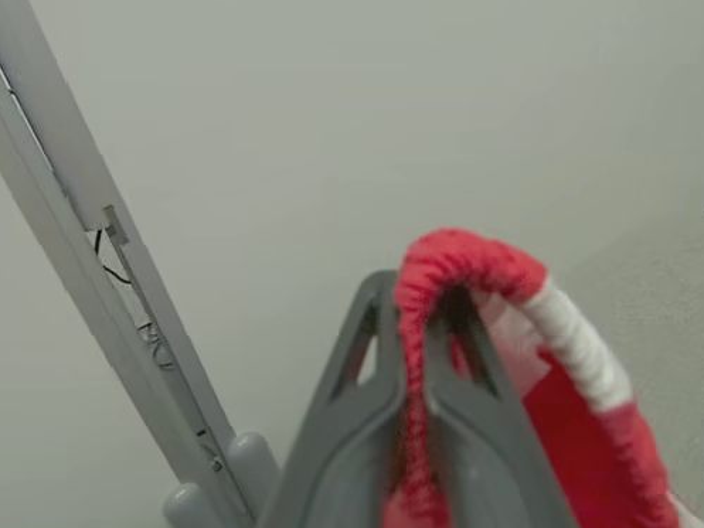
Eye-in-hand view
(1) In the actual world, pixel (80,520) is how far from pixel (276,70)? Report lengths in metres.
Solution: Approx. 0.391 m.
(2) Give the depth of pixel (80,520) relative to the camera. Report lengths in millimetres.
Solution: Approx. 592 mm.
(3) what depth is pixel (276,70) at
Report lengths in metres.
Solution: Approx. 0.581 m.
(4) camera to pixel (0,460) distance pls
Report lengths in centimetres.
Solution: Approx. 54.1 cm.
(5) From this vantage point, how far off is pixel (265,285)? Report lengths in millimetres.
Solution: Approx. 639 mm.
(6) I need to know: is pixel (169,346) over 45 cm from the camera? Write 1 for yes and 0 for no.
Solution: 1
